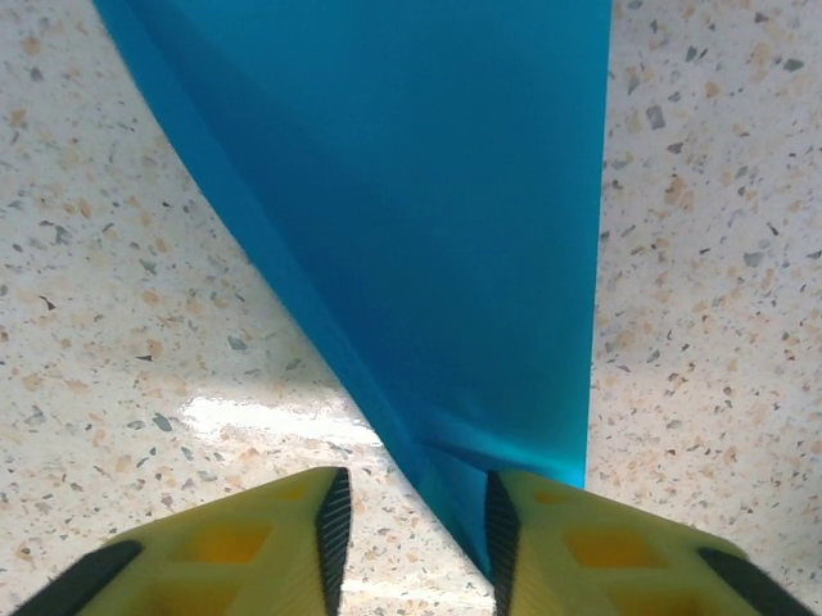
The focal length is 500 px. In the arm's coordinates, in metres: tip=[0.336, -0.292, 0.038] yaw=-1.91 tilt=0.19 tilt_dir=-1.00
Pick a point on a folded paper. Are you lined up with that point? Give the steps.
Folded paper: at (437, 218)
Spot straight below the gripper: (405, 420)
Error right in the picture ~ 0.007 m
Error up in the picture ~ 0.047 m
Picture right, in the arm's axes = (cos(yaw), sin(yaw)) = (cos(-1.91), sin(-1.91)) = (-0.333, -0.943)
Picture up, in the arm's axes = (-sin(yaw), cos(yaw)) = (0.943, -0.333)
Move = error right * picture right + error up * picture up = 0.007 * (-0.333, -0.943) + 0.047 * (0.943, -0.333) = (0.042, -0.022) m
Goal = tip + move = (0.336, -0.292) + (0.042, -0.022) = (0.378, -0.314) m
Length of the move = sqrt(0.042**2 + (-0.022)**2) = 0.047 m
Lined up (within 0.02 m)? 0.047 >= 0.02, so no
